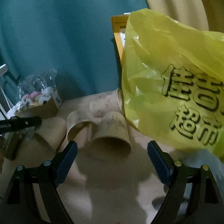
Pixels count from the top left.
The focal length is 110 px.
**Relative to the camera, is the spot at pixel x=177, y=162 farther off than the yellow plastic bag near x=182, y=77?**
no

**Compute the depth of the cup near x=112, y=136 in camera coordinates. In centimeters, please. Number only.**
15.4

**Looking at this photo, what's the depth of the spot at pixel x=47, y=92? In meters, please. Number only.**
0.365

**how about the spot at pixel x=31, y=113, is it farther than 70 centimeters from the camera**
no

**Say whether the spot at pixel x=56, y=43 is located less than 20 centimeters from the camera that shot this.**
no

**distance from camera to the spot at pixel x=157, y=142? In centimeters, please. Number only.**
19.5

